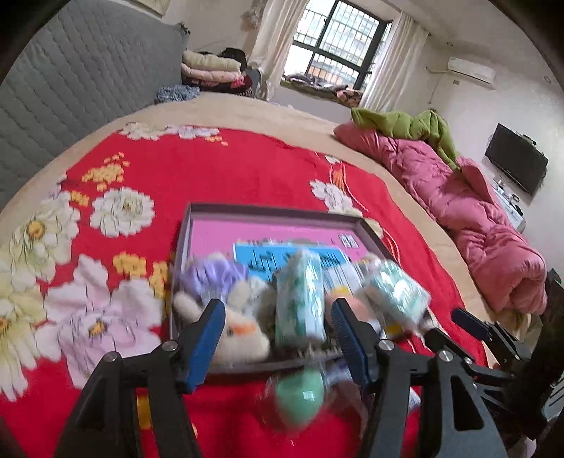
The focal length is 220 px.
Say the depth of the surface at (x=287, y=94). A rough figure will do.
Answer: It's roughly 2258 mm from the lens.
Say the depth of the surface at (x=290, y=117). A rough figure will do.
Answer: It's roughly 1133 mm from the lens.
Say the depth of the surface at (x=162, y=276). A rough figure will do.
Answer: It's roughly 209 mm from the lens.
